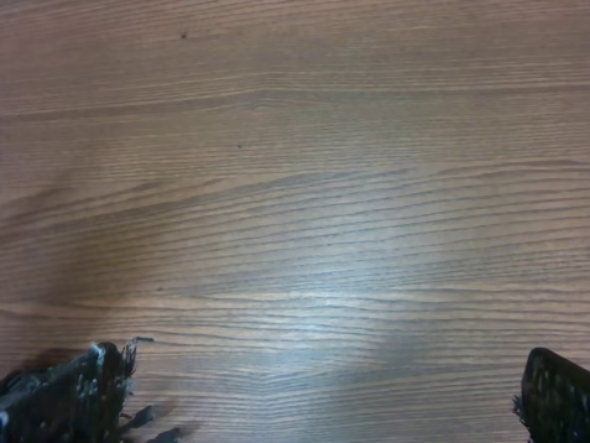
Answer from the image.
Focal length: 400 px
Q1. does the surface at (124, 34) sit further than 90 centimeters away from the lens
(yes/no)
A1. no

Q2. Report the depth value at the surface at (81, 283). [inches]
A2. It's roughly 16 inches from the lens.

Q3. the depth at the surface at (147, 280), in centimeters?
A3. Estimated at 41 centimeters.

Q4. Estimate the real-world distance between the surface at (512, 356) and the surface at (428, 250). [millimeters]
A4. About 120 millimeters apart.

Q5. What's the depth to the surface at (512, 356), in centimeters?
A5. The surface at (512, 356) sits about 34 centimeters away.

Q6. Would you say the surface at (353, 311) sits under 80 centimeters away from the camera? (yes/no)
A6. yes

